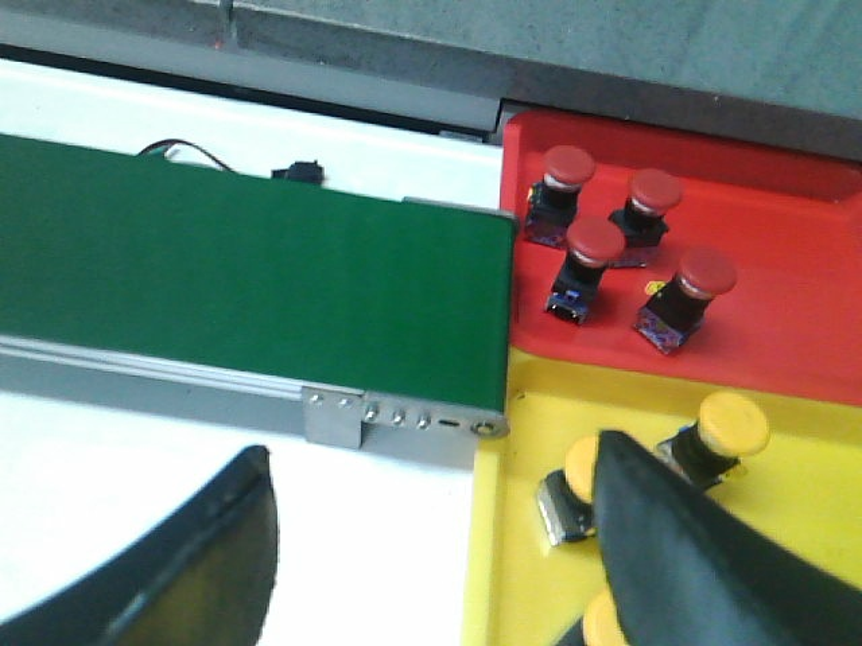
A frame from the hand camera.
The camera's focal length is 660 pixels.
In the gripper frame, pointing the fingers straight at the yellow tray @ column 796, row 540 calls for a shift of 8.5 inches right and 7.9 inches down.
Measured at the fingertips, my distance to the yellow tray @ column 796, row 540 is 14.7 inches.
